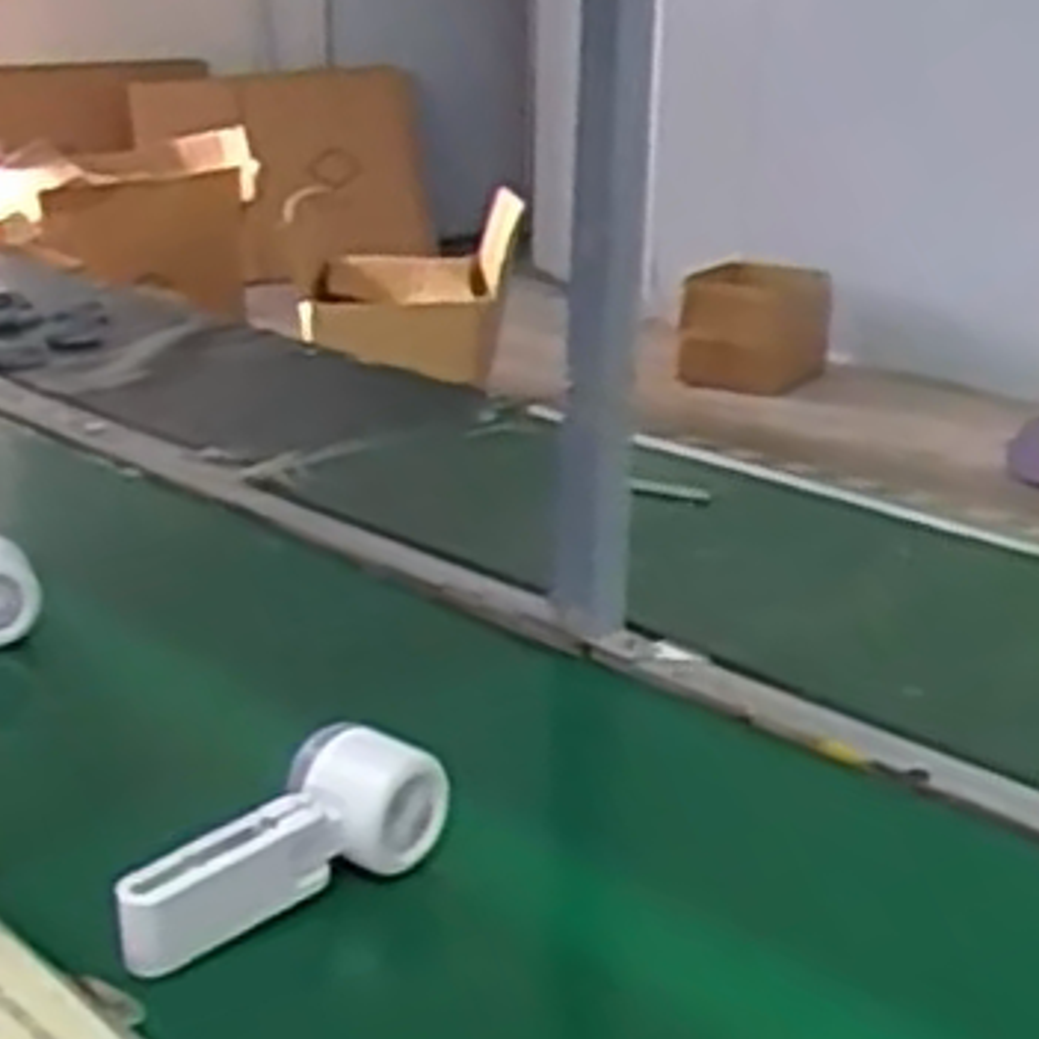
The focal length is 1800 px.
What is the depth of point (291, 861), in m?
0.76
